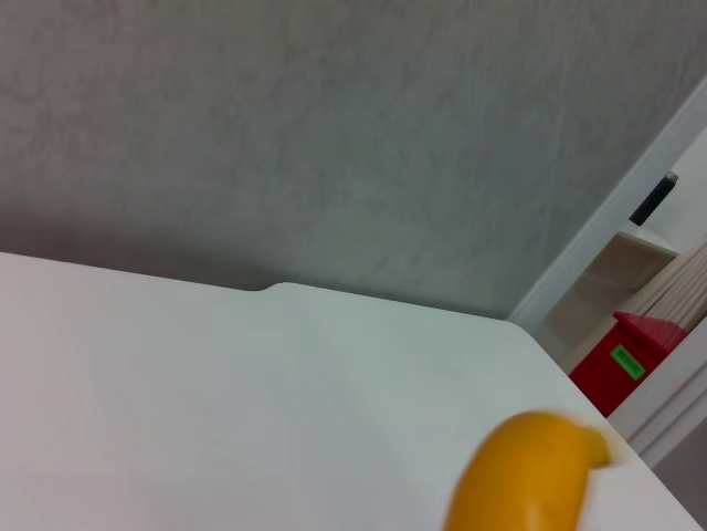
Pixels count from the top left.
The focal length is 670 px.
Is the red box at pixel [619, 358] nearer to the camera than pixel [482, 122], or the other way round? Looks like pixel [482, 122].
